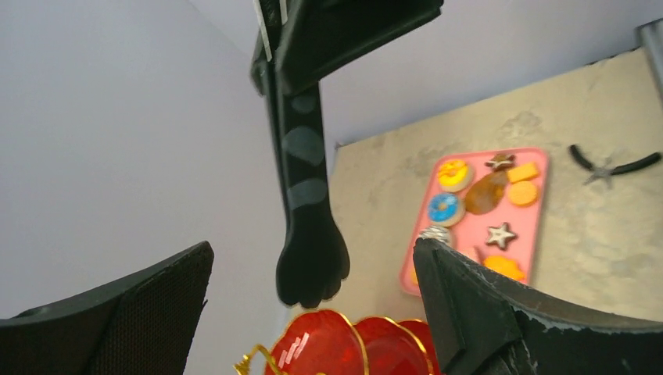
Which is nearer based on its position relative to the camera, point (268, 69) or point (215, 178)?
point (268, 69)

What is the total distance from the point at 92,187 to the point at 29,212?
0.303 ft

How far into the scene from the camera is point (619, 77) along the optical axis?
575mm

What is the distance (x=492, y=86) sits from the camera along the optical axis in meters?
0.763

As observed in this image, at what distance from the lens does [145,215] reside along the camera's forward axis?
0.639 metres

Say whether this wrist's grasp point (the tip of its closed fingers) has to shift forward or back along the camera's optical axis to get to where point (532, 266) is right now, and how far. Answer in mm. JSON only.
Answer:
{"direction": "forward", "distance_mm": 358}

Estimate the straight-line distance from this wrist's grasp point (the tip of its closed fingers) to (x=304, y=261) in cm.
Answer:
1.8

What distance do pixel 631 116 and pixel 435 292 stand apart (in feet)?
1.984

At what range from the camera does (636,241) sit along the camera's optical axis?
0.440m

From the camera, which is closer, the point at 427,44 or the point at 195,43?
the point at 427,44

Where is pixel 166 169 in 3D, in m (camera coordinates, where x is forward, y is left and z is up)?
(0.683, 0.346, 0.043)

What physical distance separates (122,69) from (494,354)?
30.72 inches

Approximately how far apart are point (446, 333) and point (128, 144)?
692 millimetres

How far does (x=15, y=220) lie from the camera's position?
0.505m

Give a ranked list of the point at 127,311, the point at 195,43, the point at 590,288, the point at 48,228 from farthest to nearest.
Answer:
the point at 195,43 → the point at 48,228 → the point at 590,288 → the point at 127,311

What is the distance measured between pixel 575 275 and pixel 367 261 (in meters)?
0.372

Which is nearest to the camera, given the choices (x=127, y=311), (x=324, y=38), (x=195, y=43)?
(x=127, y=311)

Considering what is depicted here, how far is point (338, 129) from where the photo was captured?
1.027 m

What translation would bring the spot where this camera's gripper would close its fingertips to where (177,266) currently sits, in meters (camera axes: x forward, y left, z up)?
(-0.032, 0.047, -0.001)

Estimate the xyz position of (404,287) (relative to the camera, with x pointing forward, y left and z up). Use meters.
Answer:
(0.624, -0.127, -0.179)

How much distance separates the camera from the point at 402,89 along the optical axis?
2.755ft

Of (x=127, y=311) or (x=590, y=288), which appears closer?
(x=127, y=311)

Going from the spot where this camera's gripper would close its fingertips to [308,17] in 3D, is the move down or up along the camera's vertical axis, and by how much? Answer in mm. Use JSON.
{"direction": "up", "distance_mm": 93}

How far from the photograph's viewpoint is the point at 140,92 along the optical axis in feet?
2.194

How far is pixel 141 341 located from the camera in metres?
0.094

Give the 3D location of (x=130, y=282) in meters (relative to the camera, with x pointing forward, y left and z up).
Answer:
(0.096, 0.059, -0.026)

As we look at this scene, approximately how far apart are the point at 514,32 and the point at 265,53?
0.677m
